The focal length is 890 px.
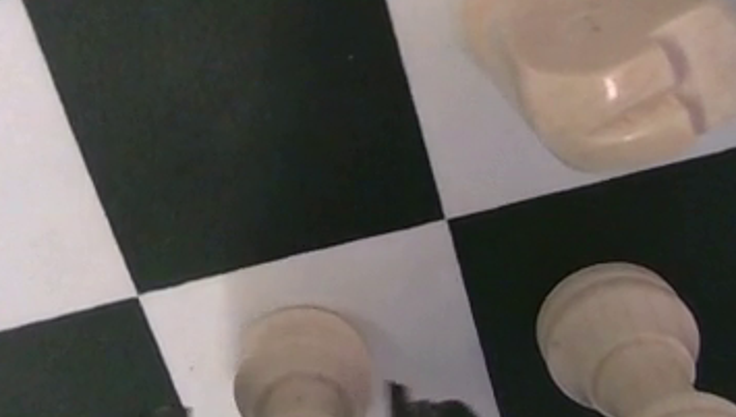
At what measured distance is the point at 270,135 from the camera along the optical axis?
98 millimetres

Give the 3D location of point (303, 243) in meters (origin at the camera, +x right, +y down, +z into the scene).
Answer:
(-0.008, 0.004, 0.103)

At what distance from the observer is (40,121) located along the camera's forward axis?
0.10 meters

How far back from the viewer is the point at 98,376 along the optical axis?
109 millimetres

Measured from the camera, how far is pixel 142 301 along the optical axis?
105 mm

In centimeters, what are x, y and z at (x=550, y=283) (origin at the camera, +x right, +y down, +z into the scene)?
(2.1, 0.8, 10.7)

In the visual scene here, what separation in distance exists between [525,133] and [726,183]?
0.078 ft

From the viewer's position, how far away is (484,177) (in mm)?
101

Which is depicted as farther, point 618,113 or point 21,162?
point 21,162

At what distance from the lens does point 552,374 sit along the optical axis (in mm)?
107

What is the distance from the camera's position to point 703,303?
0.11 metres

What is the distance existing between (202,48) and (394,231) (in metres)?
0.03

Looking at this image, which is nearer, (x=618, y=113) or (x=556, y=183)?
(x=618, y=113)

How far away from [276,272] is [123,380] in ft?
0.08

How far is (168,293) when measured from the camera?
105mm

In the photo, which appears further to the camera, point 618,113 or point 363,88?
point 363,88

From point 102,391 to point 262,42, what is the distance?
4.8cm

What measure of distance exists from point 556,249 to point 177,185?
44 millimetres

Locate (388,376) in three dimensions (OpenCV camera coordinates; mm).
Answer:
(2, 20, 111)

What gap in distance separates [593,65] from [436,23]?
0.04 metres

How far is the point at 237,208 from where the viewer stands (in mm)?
101
